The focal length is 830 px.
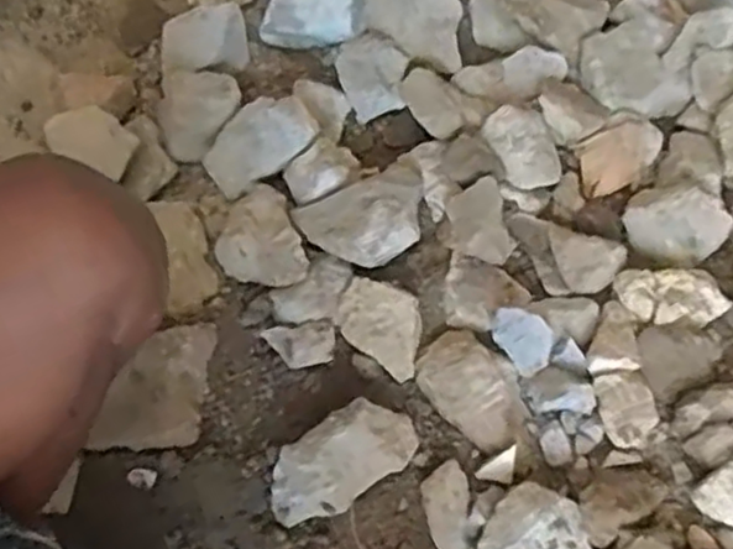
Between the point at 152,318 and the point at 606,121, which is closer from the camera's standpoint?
the point at 152,318

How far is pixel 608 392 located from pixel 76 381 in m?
0.429

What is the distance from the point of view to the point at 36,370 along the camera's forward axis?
375 millimetres

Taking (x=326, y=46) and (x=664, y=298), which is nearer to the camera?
(x=664, y=298)

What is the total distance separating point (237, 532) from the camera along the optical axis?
642 millimetres

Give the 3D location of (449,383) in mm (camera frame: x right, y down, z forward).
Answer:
(67, 89, 674)

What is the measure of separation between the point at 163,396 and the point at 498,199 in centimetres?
33.3

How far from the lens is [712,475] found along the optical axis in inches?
23.65

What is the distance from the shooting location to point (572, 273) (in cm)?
71.9

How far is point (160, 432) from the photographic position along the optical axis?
66.8 cm

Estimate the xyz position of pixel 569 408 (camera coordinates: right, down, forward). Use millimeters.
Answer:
(162, 107, 664)

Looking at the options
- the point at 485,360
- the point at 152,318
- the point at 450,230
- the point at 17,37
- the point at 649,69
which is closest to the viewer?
the point at 152,318

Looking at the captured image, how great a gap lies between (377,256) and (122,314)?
1.180 feet

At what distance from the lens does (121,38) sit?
1.007 m

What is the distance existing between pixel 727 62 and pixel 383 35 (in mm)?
355

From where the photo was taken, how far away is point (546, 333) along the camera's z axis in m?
0.678

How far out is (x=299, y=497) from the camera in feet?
2.082

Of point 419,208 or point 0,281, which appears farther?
point 419,208

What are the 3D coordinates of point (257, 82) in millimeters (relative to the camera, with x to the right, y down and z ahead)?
(-120, -213, 916)

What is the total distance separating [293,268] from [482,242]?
0.169 metres

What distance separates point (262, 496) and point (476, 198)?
318mm

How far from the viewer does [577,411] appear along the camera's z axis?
662mm

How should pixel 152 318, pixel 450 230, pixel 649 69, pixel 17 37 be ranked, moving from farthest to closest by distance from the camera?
pixel 17 37 > pixel 649 69 > pixel 450 230 > pixel 152 318
